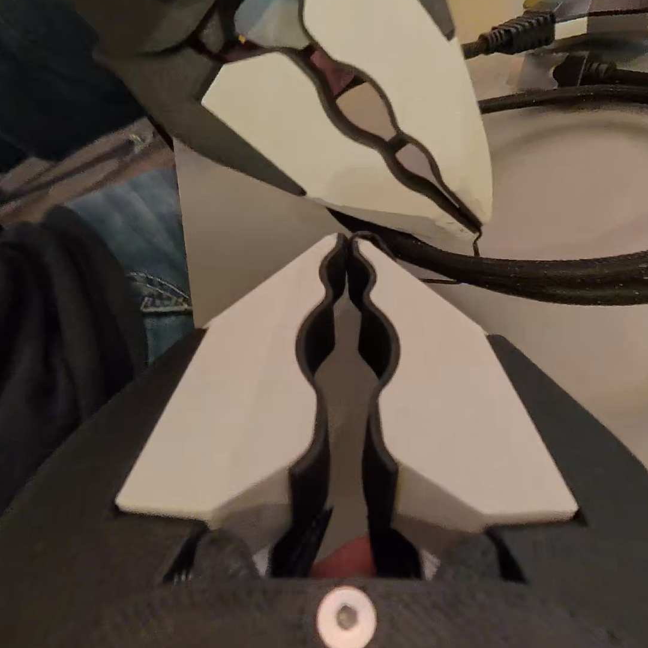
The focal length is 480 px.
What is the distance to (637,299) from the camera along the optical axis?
0.125 m

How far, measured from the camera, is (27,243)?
0.357 m

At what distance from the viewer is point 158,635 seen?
0.170 ft

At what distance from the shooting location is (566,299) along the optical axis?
0.131m

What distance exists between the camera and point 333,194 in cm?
14.5

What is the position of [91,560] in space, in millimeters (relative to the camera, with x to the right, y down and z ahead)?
(-28, 28, 62)

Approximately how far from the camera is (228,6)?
0.130 metres

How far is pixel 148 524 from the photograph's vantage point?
2.59 inches

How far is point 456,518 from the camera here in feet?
0.218

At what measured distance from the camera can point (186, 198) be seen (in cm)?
37.5
